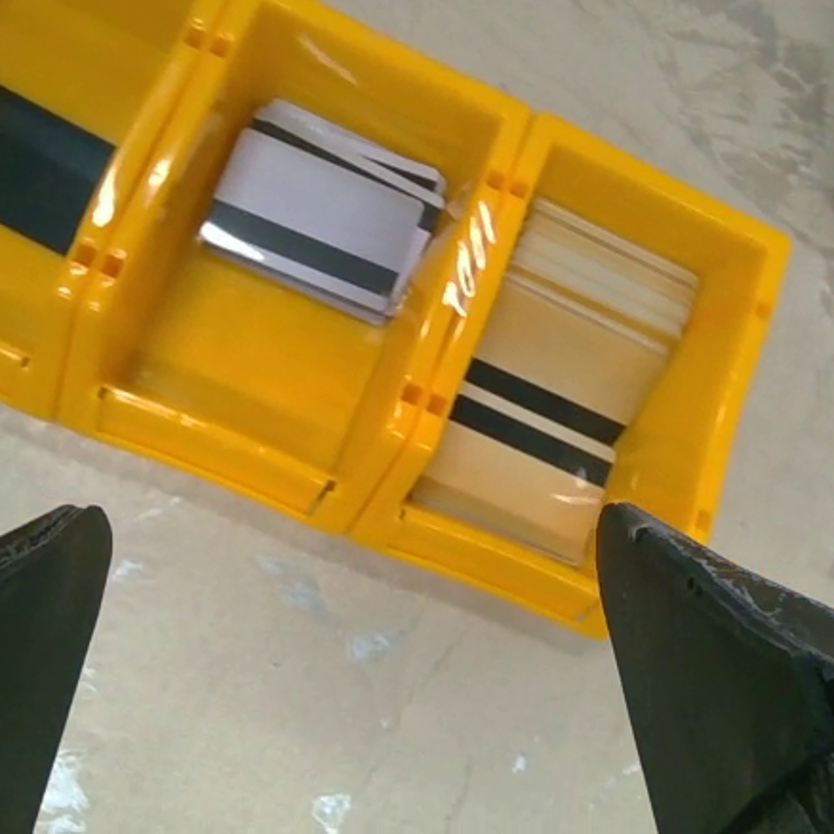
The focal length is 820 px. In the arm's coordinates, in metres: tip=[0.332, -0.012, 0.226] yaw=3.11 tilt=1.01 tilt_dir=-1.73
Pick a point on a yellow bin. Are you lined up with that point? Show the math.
Yellow bin: pixel (61, 10)
Where the gripper would land, going straight down: (271, 522)
Offset right in the image: about -0.099 m
Offset up in the image: about 0.221 m
Image right, in the arm's axes = (cos(yaw), sin(yaw)) = (cos(3.11), sin(3.11)) = (-1.000, 0.032)
Image up, in the arm's axes = (-sin(yaw), cos(yaw)) = (-0.032, -1.000)
Move = offset right * image right + offset up * image up = -0.099 * (-1.000, 0.032) + 0.221 * (-0.032, -1.000) = (0.092, -0.224) m
Target = tip + move = (0.332, -0.012) + (0.092, -0.224) = (0.424, -0.236) m
Distance to move = sqrt(0.092^2 + (-0.224)^2) = 0.242 m
Lined up (within 0.02 m)? 0.242 >= 0.02, so no
